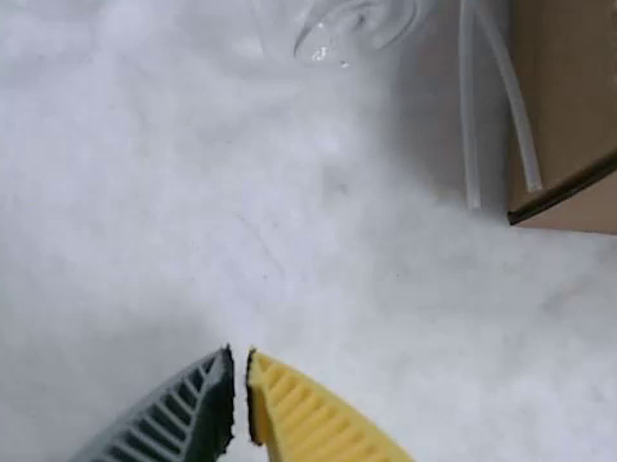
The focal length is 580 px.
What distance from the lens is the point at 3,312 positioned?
155 millimetres

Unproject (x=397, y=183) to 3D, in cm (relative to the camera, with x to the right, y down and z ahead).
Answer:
(2.5, -1.3, 16.5)

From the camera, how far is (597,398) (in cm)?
15.9

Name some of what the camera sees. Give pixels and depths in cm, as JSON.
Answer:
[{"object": "box wall", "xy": [594, 81], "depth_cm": 11.4}, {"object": "thin dip tube", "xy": [468, 94], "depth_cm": 16.4}]

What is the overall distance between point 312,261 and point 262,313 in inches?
0.79

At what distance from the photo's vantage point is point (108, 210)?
0.16 meters

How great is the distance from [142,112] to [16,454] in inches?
3.93

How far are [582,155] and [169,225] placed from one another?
0.10m

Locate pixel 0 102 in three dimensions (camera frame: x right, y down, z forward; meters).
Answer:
(-0.089, -0.037, 0.167)

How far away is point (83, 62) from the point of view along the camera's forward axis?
16.8cm

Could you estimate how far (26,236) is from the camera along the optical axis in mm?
158

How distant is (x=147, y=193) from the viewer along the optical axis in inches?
6.44

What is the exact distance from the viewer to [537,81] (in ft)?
0.46

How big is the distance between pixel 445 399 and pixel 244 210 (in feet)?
0.25

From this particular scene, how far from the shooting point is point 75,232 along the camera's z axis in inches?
6.28
